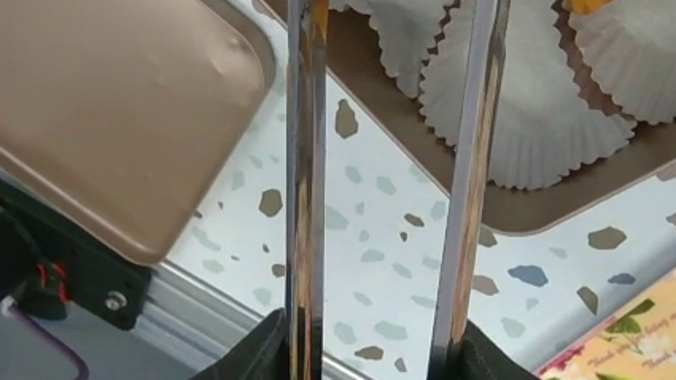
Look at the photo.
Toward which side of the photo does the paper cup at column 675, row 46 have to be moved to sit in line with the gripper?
left
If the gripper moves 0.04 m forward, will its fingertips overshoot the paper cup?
No
